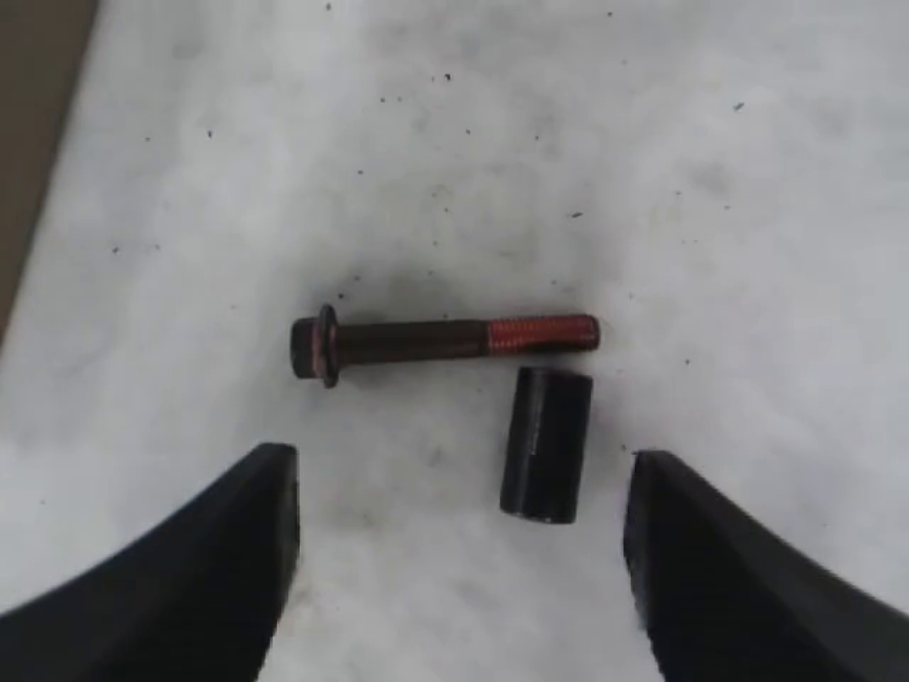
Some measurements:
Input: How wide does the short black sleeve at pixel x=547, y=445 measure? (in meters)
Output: 0.018 meters
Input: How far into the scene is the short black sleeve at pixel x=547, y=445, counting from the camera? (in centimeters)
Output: 16.4 centimeters
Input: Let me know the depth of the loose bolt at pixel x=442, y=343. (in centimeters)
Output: 17.0 centimeters
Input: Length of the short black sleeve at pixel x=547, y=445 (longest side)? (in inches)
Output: 1.4 inches
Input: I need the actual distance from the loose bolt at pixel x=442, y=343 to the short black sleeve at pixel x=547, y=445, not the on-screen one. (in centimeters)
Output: 3.5 centimeters
